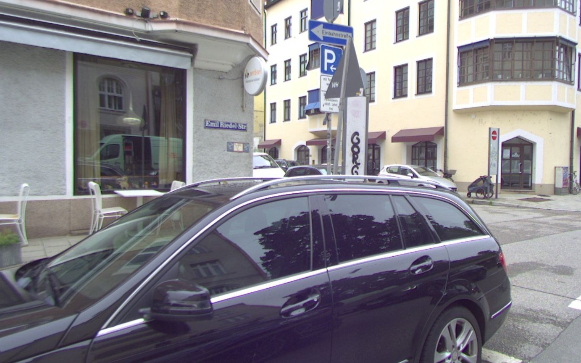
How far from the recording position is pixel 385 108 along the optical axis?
24855 millimetres

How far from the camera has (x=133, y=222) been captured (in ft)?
9.74

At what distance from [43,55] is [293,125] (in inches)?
1055

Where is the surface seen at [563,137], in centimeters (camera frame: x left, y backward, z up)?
(-1312, -1916, 205)

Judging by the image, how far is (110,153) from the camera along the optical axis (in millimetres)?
13082

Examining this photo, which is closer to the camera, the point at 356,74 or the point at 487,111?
the point at 356,74

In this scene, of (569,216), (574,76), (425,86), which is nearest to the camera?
(569,216)

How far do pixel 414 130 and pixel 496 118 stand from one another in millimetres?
4564

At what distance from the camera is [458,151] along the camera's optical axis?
812 inches

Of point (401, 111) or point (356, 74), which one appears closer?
point (356, 74)

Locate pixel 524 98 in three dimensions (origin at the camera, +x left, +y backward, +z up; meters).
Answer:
(-10.69, -18.28, 3.67)

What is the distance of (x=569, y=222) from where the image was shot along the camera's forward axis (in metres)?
10.6

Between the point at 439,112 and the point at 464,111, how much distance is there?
60.3 inches

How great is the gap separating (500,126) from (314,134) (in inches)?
578

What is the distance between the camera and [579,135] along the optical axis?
20082 mm

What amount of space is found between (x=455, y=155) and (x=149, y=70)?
52.3 ft

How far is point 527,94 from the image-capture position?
18258 millimetres

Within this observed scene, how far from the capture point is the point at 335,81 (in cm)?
538

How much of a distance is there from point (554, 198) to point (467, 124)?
520cm

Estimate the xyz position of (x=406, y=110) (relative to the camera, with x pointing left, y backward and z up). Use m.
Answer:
(-6.68, -23.41, 3.91)

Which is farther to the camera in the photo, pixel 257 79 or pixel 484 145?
pixel 484 145

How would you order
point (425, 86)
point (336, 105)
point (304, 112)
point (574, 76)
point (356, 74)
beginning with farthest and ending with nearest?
point (304, 112), point (425, 86), point (574, 76), point (336, 105), point (356, 74)

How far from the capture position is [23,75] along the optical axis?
23.3 feet
